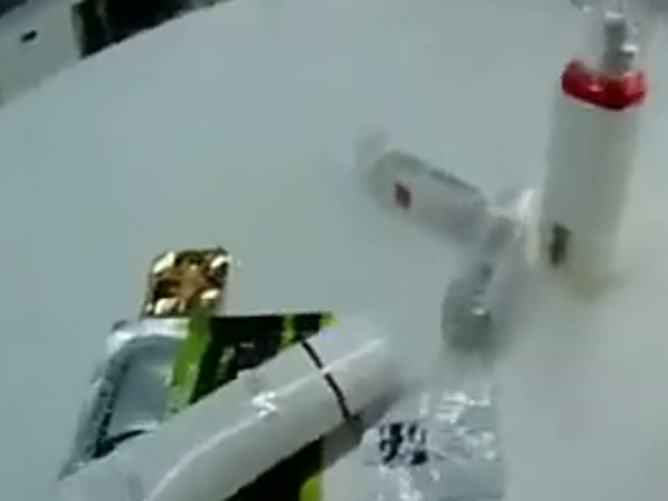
Between the spot at pixel <446, 418> and the gold-coloured sachet near <185, 279>, the one that lies farther from the camera is the gold-coloured sachet near <185, 279>.
From the viewpoint of this photo, the white tube near <231, 444> is 23 cm away.
By my estimate, the spot at pixel <191, 335> is 32 cm from the camera.
The gold-coloured sachet near <185, 279> and the white tube near <231, 444> sit about 16 cm from each other.
The camera depth at the spot at pixel <487, 13> is 74 cm.
The front-to-back separation from the spot at pixel <433, 347> back to the spot at pixel <211, 72> is 40 cm.
